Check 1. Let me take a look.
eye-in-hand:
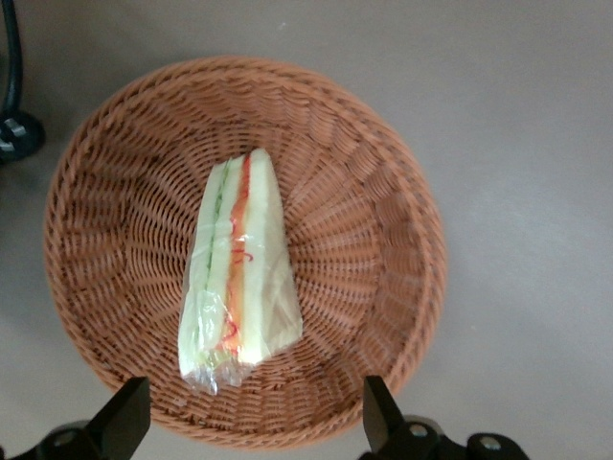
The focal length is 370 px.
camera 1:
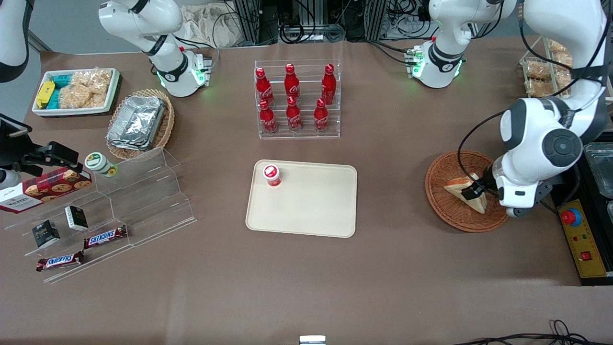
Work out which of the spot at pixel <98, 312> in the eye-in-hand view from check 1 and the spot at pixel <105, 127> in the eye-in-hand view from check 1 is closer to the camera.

That would be the spot at pixel <105, 127> in the eye-in-hand view from check 1.

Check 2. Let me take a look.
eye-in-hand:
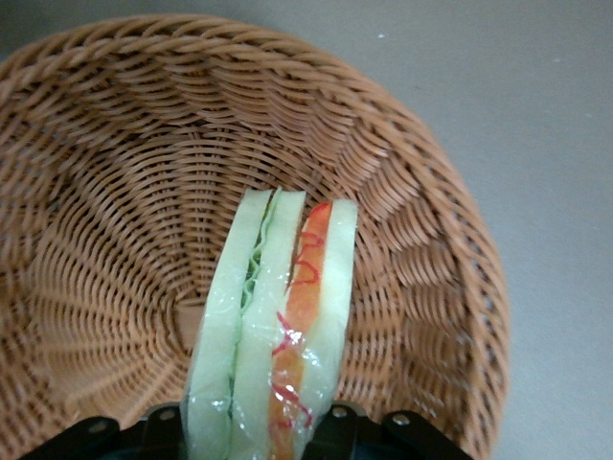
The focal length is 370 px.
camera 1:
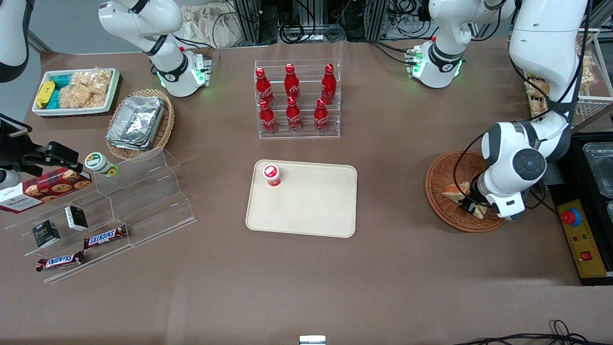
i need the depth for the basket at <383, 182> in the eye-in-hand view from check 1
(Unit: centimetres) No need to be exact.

Roughly 26 centimeters from the viewpoint.

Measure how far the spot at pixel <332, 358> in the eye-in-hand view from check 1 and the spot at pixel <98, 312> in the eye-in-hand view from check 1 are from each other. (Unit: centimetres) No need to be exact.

Straight line: 19 centimeters.

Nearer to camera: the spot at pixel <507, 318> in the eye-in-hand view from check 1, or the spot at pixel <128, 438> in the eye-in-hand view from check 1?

I'd say the spot at pixel <128, 438> in the eye-in-hand view from check 1.

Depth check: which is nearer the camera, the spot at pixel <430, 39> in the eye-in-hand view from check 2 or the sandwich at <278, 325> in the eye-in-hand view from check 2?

That would be the sandwich at <278, 325> in the eye-in-hand view from check 2.

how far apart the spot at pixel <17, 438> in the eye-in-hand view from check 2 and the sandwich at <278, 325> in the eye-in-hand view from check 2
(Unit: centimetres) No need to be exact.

It comes to 18 centimeters.

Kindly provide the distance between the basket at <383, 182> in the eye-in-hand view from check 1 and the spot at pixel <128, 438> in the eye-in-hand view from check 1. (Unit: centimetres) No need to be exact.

Best guess: 21 centimeters.

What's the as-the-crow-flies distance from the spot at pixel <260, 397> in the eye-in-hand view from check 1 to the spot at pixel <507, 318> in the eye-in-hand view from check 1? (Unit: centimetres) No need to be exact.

roughly 21 centimeters

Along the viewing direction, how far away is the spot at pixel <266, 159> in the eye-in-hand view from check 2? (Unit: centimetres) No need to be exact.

20 centimeters, roughly.

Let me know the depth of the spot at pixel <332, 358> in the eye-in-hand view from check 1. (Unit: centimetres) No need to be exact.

About 31 centimeters.

